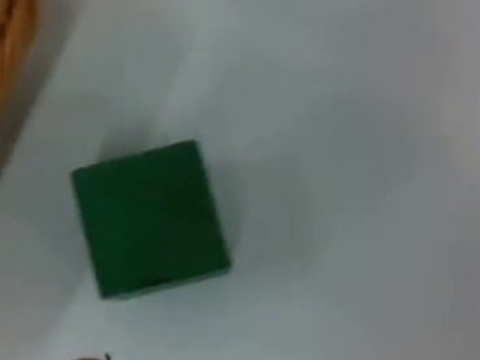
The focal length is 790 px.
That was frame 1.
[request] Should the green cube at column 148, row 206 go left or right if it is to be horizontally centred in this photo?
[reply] right
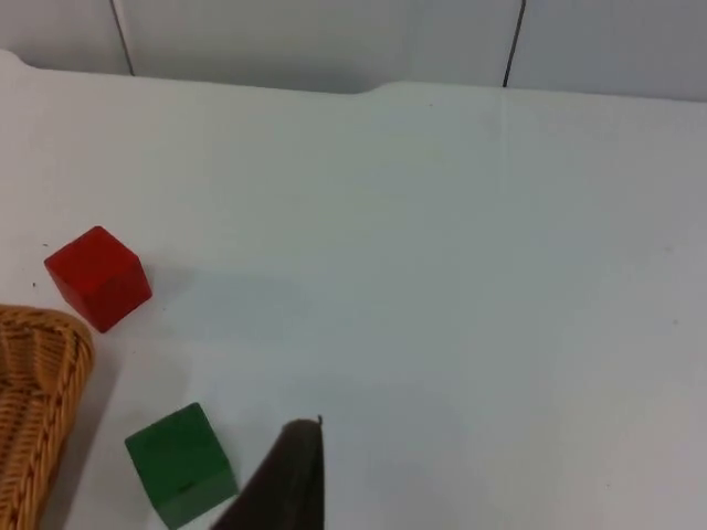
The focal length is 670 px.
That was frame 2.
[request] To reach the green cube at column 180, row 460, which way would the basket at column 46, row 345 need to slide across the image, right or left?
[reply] right
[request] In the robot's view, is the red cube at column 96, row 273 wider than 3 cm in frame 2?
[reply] yes
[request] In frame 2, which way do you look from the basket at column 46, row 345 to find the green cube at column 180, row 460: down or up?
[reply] down
